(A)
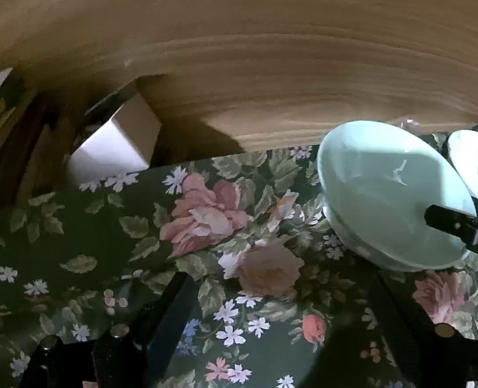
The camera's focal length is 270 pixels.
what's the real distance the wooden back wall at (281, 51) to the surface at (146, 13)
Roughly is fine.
about 95 mm

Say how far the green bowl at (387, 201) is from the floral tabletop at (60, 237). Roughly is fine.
about 240 mm

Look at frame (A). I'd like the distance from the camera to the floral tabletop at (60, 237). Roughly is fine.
about 107 mm

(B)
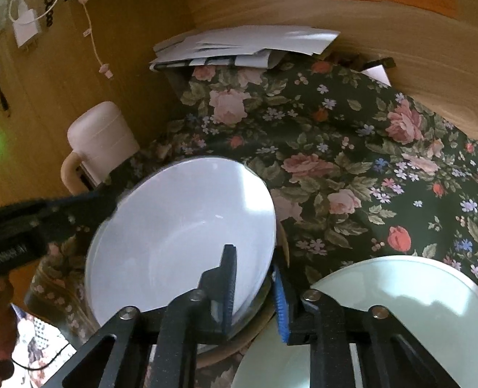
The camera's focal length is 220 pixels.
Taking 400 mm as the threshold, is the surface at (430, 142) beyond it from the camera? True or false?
false

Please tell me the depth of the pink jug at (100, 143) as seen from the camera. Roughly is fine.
about 229 mm

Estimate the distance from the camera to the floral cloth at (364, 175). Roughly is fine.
about 225 mm

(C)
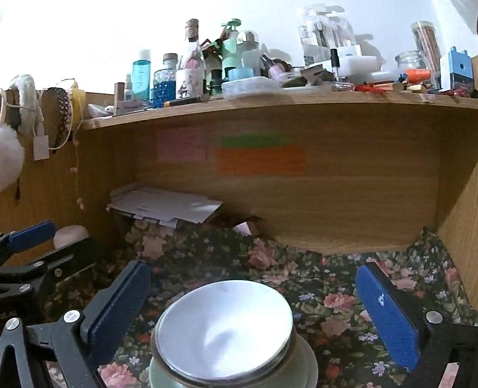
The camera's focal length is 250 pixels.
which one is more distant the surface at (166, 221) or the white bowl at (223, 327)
the surface at (166, 221)

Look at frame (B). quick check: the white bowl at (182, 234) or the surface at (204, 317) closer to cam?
the surface at (204, 317)

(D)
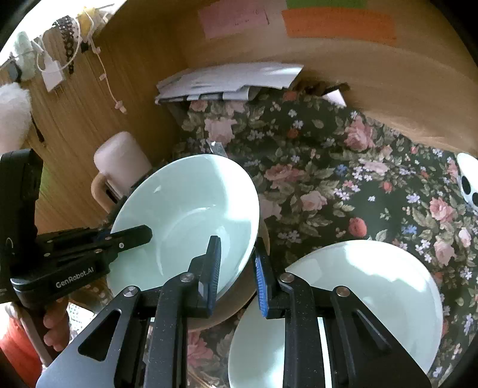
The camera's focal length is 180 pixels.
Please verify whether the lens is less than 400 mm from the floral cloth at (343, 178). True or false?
true

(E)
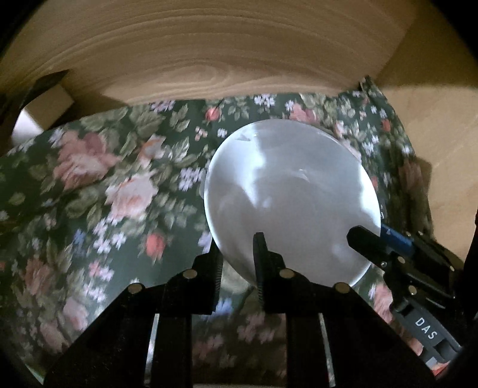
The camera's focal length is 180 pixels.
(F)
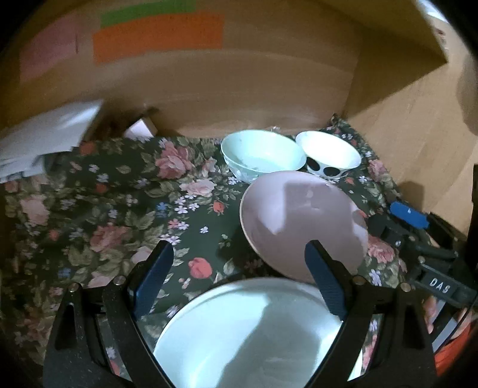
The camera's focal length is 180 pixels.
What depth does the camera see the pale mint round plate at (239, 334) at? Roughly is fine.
about 140 mm

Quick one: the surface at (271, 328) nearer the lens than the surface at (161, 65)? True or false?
true

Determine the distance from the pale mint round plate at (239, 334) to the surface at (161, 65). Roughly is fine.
about 365 mm

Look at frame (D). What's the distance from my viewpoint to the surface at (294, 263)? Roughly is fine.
about 148 mm

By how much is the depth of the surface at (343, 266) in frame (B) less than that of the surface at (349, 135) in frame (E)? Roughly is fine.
89 mm

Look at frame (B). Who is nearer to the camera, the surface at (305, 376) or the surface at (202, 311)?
the surface at (202, 311)

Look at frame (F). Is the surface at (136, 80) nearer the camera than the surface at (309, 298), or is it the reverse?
the surface at (309, 298)

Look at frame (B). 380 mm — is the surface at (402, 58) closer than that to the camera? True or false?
true

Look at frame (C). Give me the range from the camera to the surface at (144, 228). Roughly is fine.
about 513 mm

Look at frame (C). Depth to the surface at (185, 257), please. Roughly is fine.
about 515 mm

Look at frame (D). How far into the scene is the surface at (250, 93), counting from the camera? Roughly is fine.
about 221 mm

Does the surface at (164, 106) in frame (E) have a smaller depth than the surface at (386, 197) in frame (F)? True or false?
true

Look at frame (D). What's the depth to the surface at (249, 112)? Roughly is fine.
about 258 mm

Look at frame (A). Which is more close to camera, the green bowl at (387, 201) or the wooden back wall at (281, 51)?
the wooden back wall

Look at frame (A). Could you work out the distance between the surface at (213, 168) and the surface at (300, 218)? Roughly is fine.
about 93 mm

